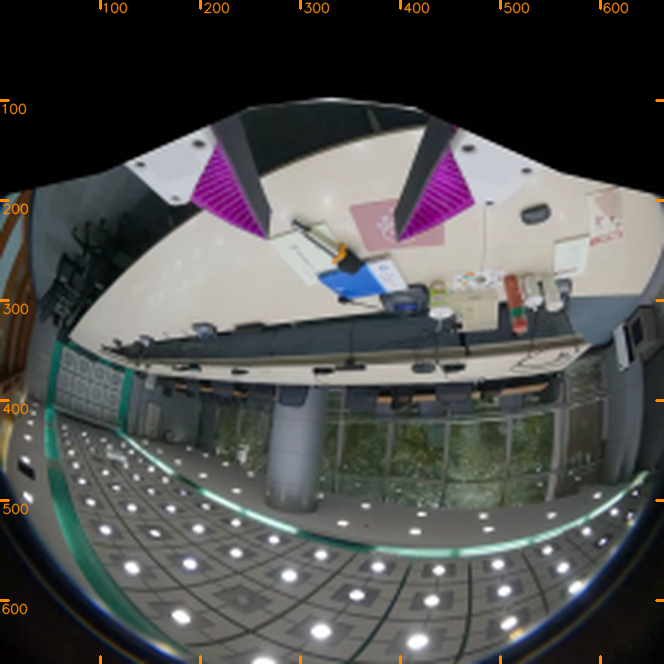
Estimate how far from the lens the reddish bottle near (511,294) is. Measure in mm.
801

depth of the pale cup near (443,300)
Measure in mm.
897

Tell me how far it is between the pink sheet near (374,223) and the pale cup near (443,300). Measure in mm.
397

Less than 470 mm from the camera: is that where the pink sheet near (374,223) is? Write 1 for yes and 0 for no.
0

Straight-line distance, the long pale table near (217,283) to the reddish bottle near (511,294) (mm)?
1252

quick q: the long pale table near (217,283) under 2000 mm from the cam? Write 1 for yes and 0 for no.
1

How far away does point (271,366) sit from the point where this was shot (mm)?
2643

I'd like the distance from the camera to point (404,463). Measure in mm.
5108

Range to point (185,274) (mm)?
1039

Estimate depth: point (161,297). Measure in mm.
1291

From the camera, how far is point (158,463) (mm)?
5008

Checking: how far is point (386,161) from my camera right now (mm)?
503

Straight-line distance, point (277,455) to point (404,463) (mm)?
2849

